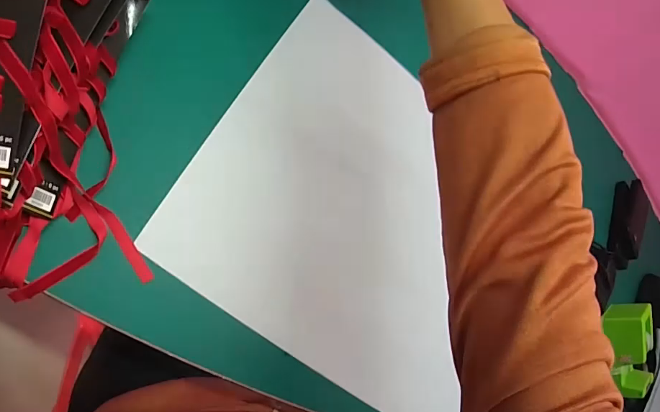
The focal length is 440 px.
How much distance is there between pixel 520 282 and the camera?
7.71 inches

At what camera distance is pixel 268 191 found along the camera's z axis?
35.6cm

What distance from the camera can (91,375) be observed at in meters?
0.43

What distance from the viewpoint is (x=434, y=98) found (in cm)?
26.0

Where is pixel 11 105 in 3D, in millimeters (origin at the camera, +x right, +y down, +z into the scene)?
(-178, -61, 201)

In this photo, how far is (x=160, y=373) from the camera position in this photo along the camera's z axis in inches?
17.29

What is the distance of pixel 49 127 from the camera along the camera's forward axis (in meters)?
0.23

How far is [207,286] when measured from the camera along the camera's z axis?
1.067ft

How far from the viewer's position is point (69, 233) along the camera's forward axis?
10.98 inches

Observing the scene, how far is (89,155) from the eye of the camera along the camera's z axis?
297 mm

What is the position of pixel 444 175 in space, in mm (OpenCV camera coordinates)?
(69, -18, 256)
